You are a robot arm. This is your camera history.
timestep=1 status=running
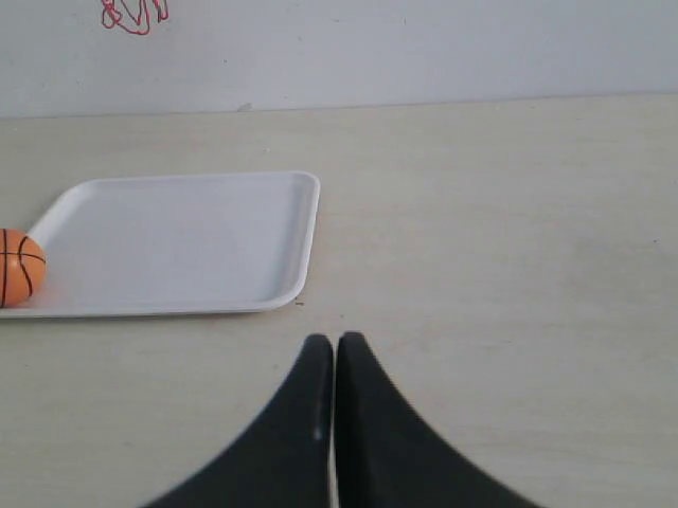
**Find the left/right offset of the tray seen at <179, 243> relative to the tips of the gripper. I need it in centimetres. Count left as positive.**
13.4

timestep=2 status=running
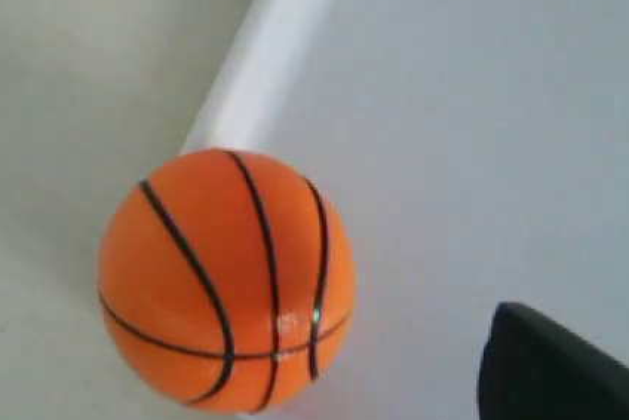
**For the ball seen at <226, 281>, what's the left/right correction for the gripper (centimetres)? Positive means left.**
-0.4

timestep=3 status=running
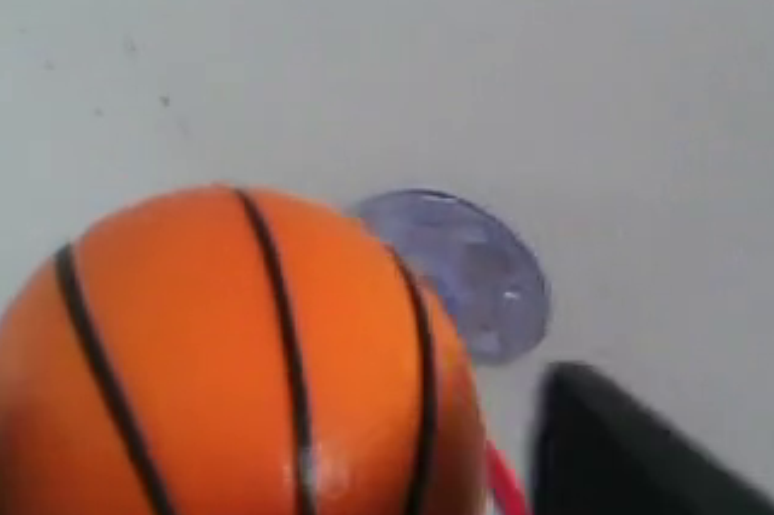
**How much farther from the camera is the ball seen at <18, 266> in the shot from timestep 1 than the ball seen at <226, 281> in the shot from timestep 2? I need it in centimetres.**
24.7

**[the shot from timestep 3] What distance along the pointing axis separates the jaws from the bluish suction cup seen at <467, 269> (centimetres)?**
9.3

